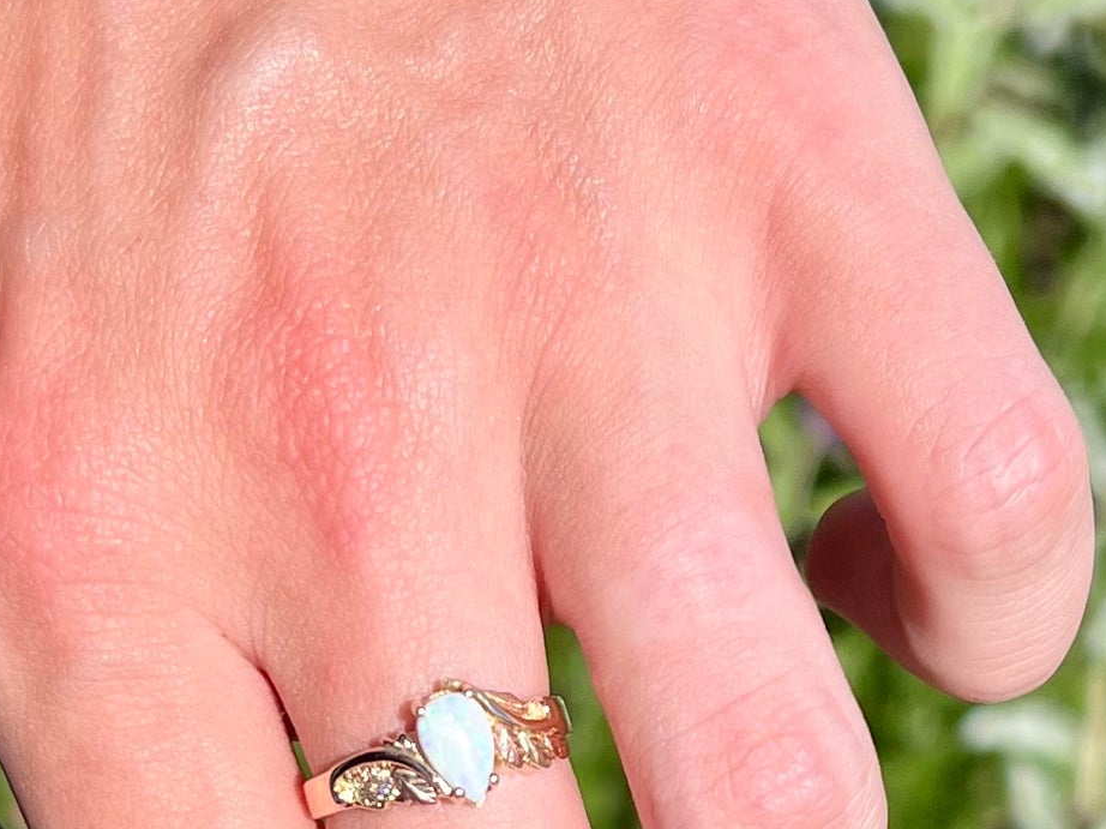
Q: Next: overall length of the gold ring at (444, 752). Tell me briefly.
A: It measures roughly 0.020m.
